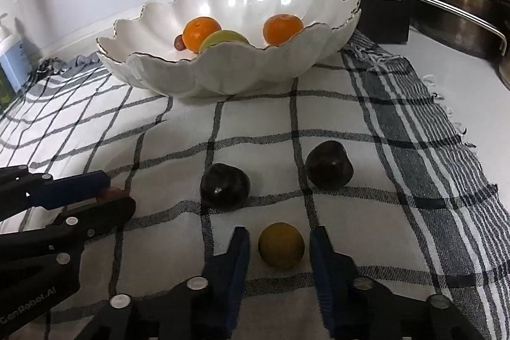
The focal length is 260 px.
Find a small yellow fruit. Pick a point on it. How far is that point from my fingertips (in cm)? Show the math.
Where the fingertips would meet: at (281, 235), depth ≈ 12.9 cm
Small yellow fruit: at (281, 243), depth ≈ 11.7 cm
Ahead = object depth − fingertip depth = 11.7 − 12.9 = -1.2 cm
Right of the fingertips ≈ 0.0 cm
Down from the fingertips ≈ 0.0 cm
Straight-line distance = √(ahead² + right² + down²) = √((-1.2)² + 0.0² + 0.0²) = 1.2 cm
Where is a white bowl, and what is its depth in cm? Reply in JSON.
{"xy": [142, 55], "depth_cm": 14.5}
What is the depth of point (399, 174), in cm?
15.9
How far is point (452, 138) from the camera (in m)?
0.175
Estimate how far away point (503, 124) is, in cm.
19.4
